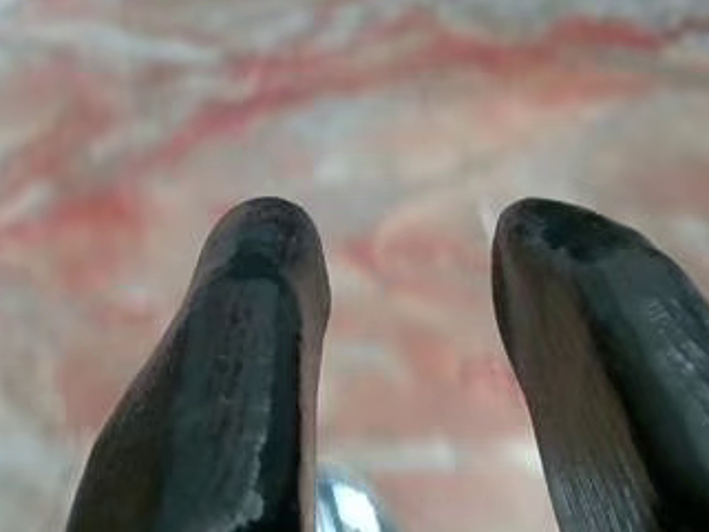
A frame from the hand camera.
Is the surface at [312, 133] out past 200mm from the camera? yes
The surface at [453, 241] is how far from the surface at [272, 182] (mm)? 70mm
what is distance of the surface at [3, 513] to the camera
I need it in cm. 20.1cm
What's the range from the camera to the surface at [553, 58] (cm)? 42.9cm
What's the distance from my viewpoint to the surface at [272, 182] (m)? 0.317m
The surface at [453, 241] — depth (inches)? 11.4in
